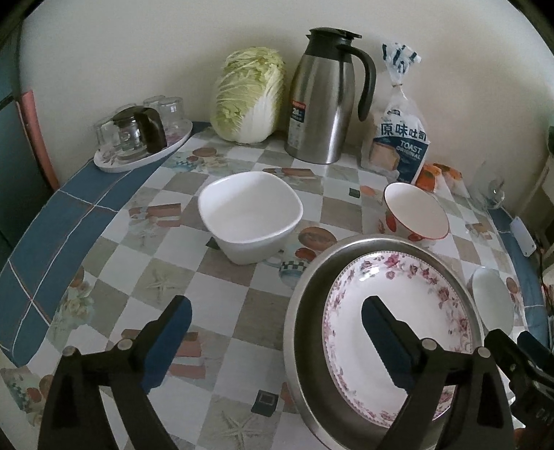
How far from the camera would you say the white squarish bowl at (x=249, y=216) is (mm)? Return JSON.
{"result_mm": 314}
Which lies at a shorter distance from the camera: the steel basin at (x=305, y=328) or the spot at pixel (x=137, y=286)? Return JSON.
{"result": "steel basin at (x=305, y=328)"}
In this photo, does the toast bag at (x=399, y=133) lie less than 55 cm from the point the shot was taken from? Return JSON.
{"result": true}
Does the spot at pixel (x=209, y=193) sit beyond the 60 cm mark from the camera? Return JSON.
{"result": false}
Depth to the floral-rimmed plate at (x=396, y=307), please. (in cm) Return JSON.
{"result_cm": 20.3}
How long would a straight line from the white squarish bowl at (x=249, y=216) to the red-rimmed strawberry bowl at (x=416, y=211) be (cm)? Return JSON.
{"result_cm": 26.1}
